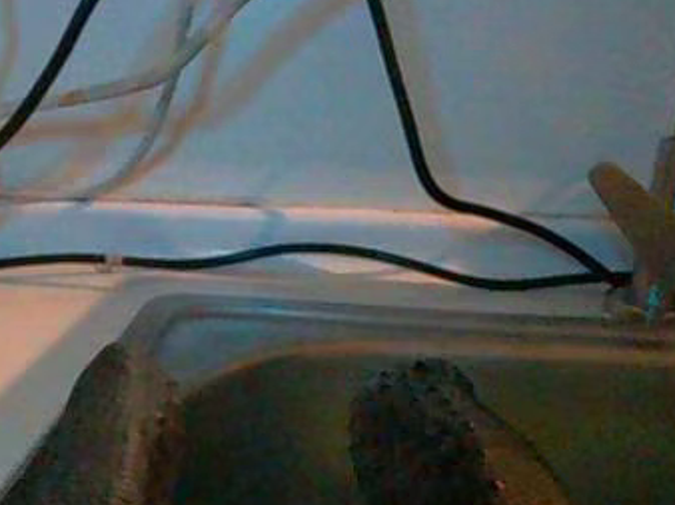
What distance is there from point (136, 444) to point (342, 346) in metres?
0.272

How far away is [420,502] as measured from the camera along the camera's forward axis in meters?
0.084

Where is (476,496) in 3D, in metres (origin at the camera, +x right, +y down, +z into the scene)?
(0.013, 0.022, 0.074)

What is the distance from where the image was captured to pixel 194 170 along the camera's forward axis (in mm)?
449

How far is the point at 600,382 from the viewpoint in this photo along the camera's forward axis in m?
0.351

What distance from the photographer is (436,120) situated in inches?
17.28

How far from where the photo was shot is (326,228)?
441 mm

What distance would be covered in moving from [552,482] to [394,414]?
22 millimetres

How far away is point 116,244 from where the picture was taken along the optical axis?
0.439m

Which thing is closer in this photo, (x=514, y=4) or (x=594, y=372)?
(x=594, y=372)

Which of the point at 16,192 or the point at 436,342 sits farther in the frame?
the point at 16,192

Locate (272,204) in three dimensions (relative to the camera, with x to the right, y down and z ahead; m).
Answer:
(-0.038, -0.027, 0.452)

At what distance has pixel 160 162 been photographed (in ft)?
1.477

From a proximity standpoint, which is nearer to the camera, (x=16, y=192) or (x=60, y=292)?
(x=60, y=292)

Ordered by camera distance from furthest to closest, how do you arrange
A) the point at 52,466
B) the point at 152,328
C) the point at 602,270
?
1. the point at 602,270
2. the point at 152,328
3. the point at 52,466

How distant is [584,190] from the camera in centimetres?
44.3

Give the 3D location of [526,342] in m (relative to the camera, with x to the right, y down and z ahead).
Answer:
(0.080, 0.039, 0.355)

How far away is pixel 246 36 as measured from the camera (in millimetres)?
433

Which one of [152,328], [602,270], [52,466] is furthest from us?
[602,270]

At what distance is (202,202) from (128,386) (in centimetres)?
37.4

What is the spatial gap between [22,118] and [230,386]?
6.69 inches

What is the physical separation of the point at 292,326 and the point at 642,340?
0.151 metres
